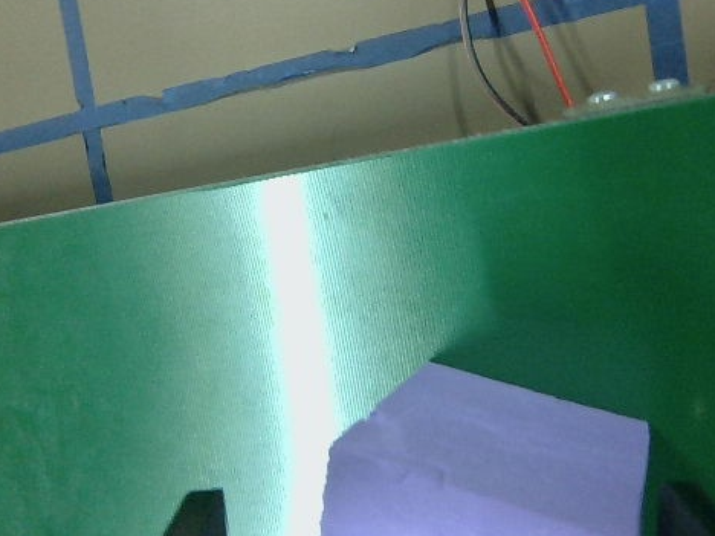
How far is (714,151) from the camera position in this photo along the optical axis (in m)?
0.155

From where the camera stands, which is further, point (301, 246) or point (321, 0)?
point (321, 0)

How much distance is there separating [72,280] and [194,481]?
7.7cm

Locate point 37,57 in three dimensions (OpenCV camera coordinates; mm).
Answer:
(-143, -95, 320)

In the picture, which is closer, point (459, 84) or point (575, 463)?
point (575, 463)

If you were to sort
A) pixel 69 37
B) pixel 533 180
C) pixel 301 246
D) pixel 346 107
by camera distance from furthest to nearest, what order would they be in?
1. pixel 69 37
2. pixel 346 107
3. pixel 301 246
4. pixel 533 180

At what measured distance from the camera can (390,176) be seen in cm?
18.6

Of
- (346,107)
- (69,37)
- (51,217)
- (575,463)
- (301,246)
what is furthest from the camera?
(69,37)

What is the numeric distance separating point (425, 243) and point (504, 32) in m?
0.096

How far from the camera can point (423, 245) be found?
186 mm

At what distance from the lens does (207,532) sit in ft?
0.433

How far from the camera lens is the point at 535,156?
0.559 feet

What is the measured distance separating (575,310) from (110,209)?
14.6cm

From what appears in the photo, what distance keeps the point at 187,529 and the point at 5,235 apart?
6.27 inches

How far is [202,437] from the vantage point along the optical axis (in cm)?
22.7

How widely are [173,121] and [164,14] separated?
0.043 m

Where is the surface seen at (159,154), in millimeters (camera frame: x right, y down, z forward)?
(-84, -48, 302)

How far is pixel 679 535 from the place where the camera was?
5.28 inches

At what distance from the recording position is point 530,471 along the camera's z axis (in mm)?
141

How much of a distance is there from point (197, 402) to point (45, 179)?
0.163 metres

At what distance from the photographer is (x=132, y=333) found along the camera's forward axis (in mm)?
232

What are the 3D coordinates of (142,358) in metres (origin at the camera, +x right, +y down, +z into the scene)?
(-0.069, 0.029, 0.232)

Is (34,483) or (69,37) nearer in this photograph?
(34,483)
